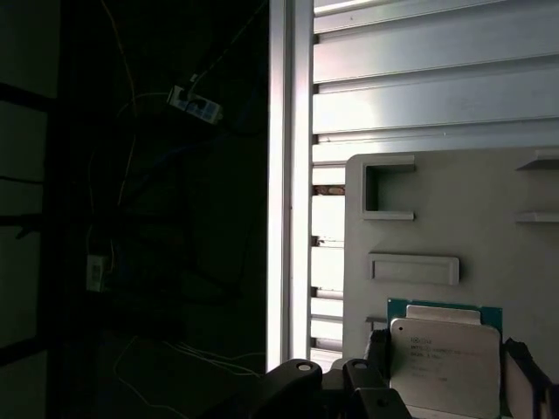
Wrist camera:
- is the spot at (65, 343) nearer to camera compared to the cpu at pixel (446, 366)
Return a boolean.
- false
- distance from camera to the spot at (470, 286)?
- About 21 centimeters from the camera.
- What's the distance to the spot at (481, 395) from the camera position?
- It's 14 centimeters away.
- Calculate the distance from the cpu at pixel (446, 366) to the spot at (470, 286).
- I'd say 8 centimeters.
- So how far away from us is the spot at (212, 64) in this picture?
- About 126 centimeters from the camera.
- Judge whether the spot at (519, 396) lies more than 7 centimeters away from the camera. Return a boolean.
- true
